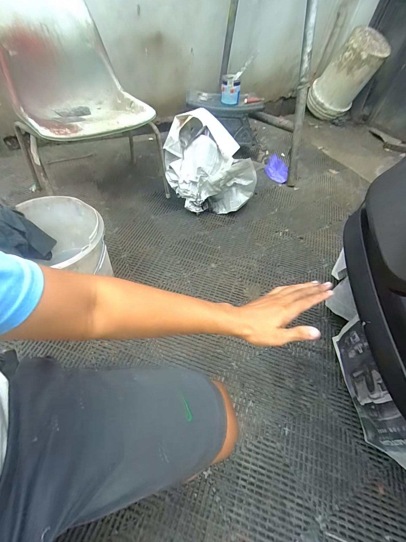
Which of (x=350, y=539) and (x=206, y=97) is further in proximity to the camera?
(x=206, y=97)

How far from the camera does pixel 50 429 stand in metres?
0.351

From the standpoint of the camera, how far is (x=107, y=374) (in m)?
0.417

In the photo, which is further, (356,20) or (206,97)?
(356,20)

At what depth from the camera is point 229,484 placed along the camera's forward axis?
0.605 meters

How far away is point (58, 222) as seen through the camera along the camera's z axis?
815 mm

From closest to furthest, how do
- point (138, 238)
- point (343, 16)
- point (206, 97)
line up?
point (138, 238) < point (206, 97) < point (343, 16)

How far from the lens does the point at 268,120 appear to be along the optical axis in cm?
139.1

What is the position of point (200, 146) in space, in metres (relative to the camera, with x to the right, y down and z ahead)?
(-0.011, -0.526, 1.025)

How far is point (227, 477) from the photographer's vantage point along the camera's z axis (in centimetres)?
61.1

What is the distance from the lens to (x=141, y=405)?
15.17 inches

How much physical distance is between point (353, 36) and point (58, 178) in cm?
219.9

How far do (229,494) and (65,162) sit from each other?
1709mm

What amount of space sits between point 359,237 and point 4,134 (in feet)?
6.643

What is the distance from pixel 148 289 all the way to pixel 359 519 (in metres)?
0.762

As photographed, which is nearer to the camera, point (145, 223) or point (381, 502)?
point (381, 502)

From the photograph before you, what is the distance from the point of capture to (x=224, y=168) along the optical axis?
1.064 metres

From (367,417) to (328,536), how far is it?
0.279 meters

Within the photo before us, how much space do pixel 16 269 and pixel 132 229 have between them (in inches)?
36.64

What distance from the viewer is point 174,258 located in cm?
104.2

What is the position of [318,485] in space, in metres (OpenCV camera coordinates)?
(0.296, 0.548, 0.618)

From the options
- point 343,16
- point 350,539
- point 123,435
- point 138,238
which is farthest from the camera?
point 343,16

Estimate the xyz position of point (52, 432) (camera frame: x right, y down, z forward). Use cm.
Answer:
(-21.7, 23.3, 34.9)
